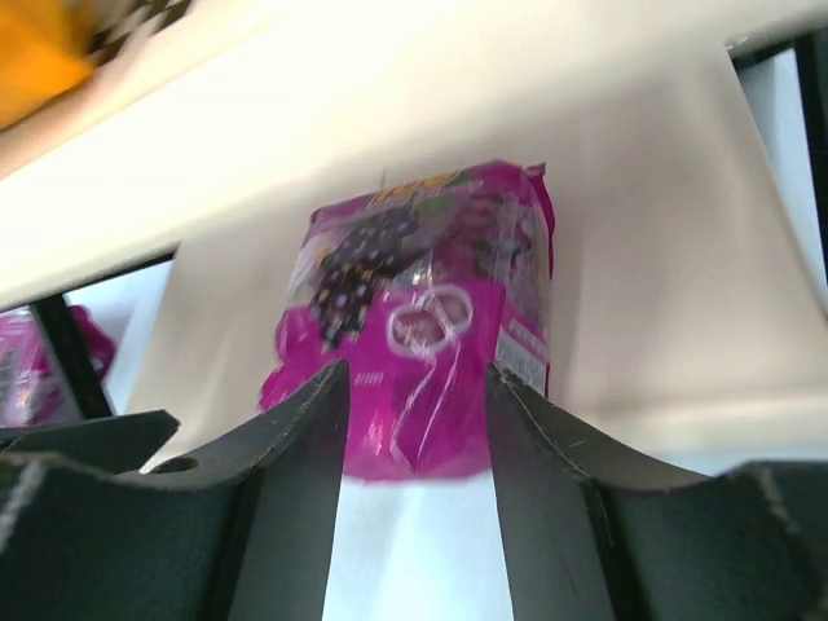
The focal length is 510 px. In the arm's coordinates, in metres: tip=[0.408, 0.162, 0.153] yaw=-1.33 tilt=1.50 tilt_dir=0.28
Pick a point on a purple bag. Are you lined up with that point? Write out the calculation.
Purple bag: at (427, 324)
Where the gripper would land if lowered vertically: (532, 469)
Error right in the picture: about -0.015 m
Error up in the picture: about 0.044 m
Picture right, in the arm's axes = (cos(yaw), sin(yaw)) = (cos(-1.33), sin(-1.33)) = (0.238, -0.971)
Picture up, in the arm's axes = (-sin(yaw), cos(yaw)) = (0.971, 0.238)
Move = error right * picture right + error up * picture up = -0.015 * (0.238, -0.971) + 0.044 * (0.971, 0.238) = (0.039, 0.025) m
Goal = tip + move = (0.408, 0.162) + (0.039, 0.025) = (0.447, 0.187) m
Length of the move = sqrt(0.039^2 + 0.025^2) = 0.046 m
Lined up (within 0.02 m)? 0.046 >= 0.02, so no
